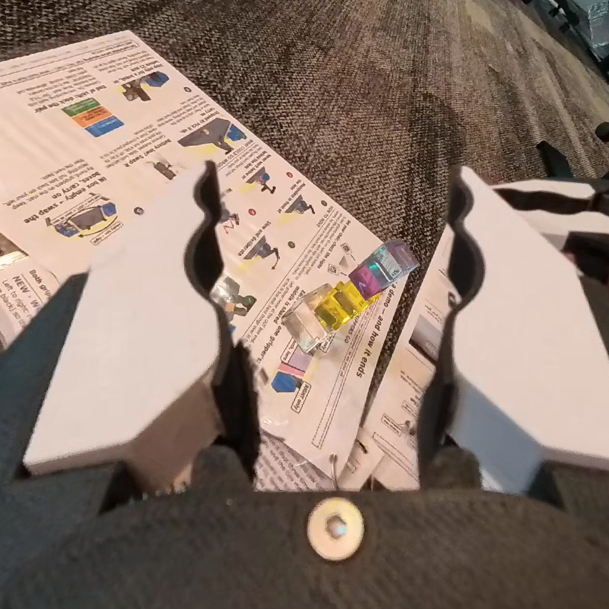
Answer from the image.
Which one is farther, camera-wise: the spot at (326, 308) or the spot at (83, 276)?
The spot at (326, 308).
Need depth of the spot at (170, 74) from the camera. Use cm.
About 49.9 centimetres.
Could you work out the distance between the spot at (385, 87) and the spot at (326, 308)? Use cm.
About 57.6 centimetres.
